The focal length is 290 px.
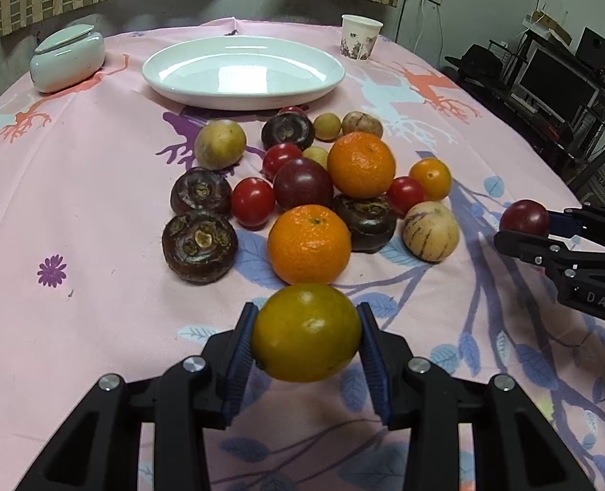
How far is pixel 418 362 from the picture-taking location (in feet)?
0.247

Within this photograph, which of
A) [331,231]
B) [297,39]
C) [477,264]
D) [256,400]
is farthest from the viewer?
[297,39]

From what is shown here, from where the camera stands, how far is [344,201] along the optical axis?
18.7 centimetres

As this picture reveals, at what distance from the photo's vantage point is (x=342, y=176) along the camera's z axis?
173 mm

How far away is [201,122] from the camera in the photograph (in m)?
0.255

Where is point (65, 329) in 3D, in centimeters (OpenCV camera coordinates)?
(-13.5, 4.9, 12.1)

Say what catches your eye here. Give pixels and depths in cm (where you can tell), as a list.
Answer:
- paper cup [361, 36]: 39.0 cm
- plum [524, 217]: 15.4 cm
- lidded white dish [67, 57]
- yellow-green round fruit [306, 335]: 9.2 cm
- white oval plate [191, 70]: 32.2 cm

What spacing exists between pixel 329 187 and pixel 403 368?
5.11 inches

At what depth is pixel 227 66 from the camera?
342 mm

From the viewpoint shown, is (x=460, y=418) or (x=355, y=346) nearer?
(x=460, y=418)

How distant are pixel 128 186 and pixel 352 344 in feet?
0.639

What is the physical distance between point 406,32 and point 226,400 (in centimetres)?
141.3

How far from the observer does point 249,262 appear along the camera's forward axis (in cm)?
17.3

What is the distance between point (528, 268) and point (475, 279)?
76 millimetres

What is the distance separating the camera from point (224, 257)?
0.155 meters

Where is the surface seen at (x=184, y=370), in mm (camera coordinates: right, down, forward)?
(-33, 35, 72)

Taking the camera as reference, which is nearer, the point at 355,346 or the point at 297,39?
the point at 355,346

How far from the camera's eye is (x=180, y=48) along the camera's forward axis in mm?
326
